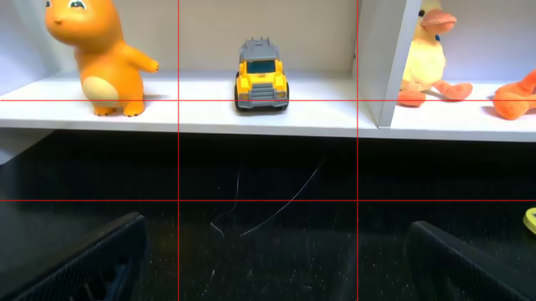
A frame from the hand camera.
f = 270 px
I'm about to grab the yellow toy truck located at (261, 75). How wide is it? 5.4 centimeters
